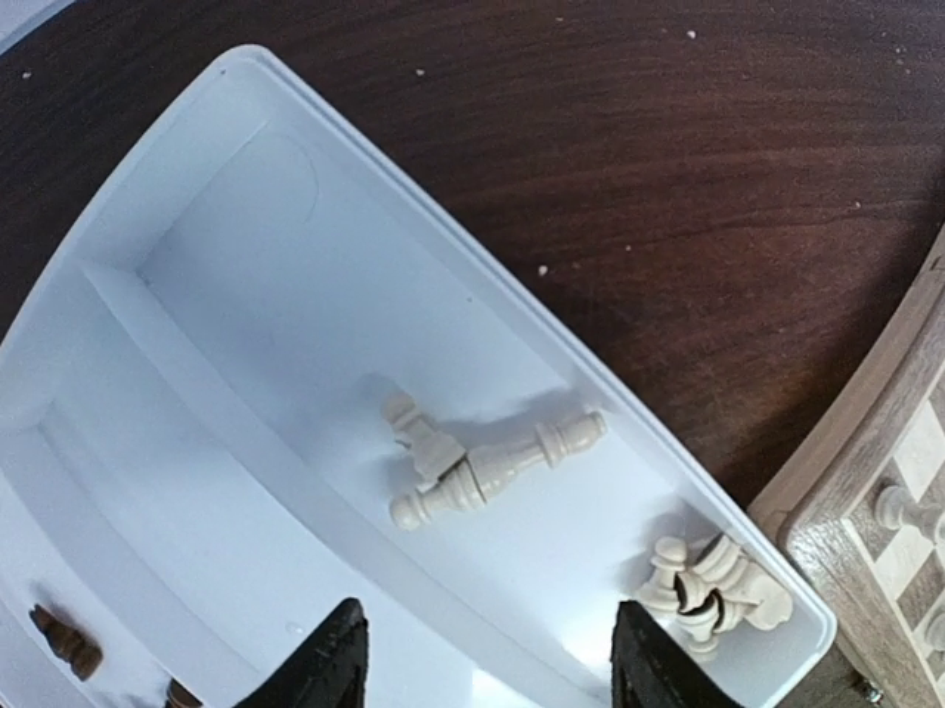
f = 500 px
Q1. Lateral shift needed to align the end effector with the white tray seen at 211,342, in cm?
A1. Something like 9.3 cm left.

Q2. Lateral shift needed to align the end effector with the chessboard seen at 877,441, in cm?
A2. Something like 14.0 cm right.

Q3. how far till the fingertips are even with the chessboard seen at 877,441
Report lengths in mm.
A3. The chessboard seen at 877,441 is 55 mm ahead.

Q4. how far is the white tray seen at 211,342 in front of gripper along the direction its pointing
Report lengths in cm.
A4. 7.4 cm ahead.

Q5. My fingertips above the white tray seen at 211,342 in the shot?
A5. No.

